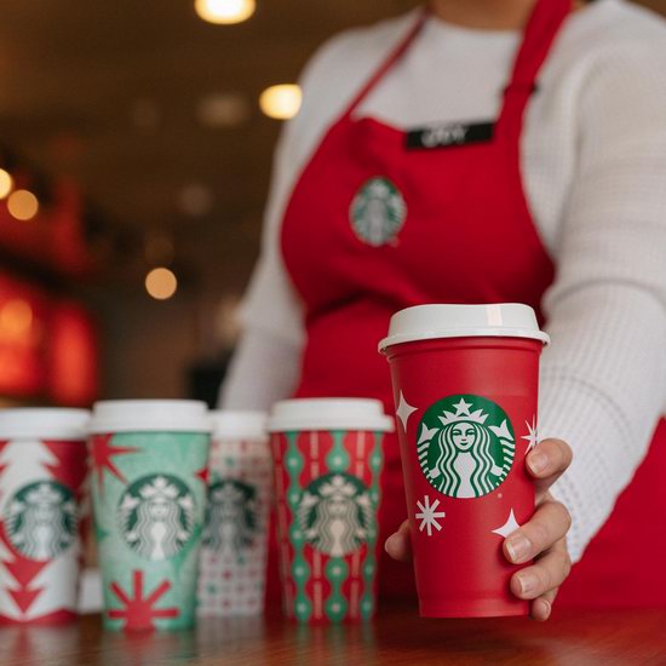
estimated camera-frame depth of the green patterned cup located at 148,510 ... 39.4 inches.
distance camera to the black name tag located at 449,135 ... 50.7 inches.
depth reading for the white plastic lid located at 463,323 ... 34.0 inches.
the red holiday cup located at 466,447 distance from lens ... 33.8 inches.
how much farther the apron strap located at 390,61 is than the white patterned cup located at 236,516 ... 13.5 inches.
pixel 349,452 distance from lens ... 40.8 inches.
